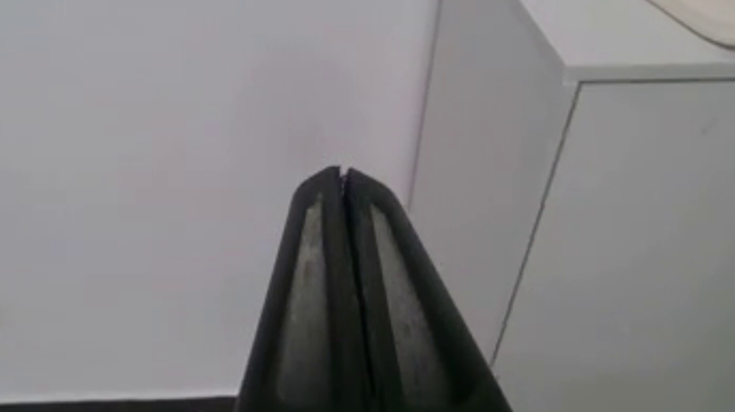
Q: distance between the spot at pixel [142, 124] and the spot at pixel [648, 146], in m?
I'd say 0.536 meters.

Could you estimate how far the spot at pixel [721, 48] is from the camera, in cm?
The camera is 48.5 centimeters from the spot at pixel [721, 48].

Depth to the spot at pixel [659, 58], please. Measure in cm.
I'd say 46.6 centimeters.

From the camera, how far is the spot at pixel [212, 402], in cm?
Somewhere near 111.3 centimeters.

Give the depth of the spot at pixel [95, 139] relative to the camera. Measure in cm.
It's 78.6 centimeters away.

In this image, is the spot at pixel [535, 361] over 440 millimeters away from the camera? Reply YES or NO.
YES

